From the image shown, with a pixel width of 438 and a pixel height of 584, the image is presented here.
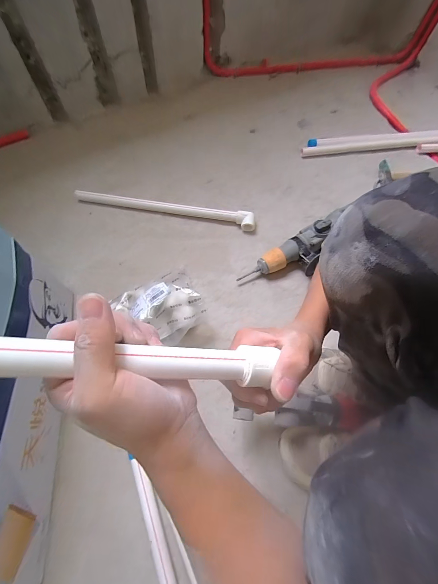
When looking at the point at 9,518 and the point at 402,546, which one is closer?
the point at 402,546

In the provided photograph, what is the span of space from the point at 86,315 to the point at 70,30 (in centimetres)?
99.1

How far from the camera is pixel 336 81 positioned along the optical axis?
1.07 m

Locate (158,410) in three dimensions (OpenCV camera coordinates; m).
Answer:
(-0.042, 0.082, 0.178)

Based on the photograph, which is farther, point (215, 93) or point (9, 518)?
point (215, 93)

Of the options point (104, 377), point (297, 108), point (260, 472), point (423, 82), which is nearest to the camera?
point (104, 377)

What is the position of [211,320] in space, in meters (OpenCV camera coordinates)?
(-0.018, 0.067, 0.610)

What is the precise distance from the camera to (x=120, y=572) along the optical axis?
0.41 metres

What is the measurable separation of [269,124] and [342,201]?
15.64 inches

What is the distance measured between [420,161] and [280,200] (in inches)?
20.93

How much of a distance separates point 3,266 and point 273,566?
496 mm

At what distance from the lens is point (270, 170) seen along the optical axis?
84.8 centimetres

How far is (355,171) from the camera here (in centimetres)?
85.3

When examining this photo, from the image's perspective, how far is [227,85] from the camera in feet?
3.51

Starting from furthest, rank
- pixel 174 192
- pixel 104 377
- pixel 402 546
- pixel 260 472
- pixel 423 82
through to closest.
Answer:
1. pixel 423 82
2. pixel 174 192
3. pixel 260 472
4. pixel 104 377
5. pixel 402 546

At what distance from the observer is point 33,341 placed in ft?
0.57

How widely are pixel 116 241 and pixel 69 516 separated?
0.58 m

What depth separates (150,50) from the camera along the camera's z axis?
2.967 ft

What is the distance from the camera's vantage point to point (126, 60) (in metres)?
0.86

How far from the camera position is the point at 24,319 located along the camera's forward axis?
403 mm

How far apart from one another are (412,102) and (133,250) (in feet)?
4.26

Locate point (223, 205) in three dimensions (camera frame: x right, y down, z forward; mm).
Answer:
(12, -253, 755)
